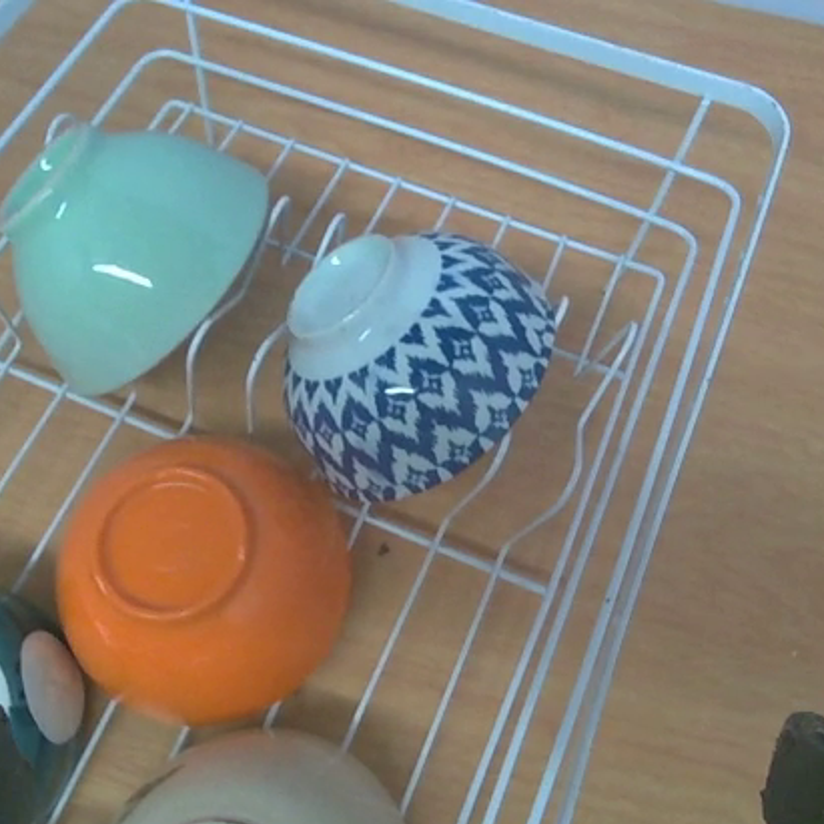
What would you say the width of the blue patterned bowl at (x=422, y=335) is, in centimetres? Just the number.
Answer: 9.5
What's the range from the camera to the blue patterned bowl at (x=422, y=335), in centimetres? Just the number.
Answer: 26.6
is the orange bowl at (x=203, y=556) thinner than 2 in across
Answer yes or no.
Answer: No
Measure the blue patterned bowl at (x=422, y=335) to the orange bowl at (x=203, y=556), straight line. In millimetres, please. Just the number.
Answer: 107
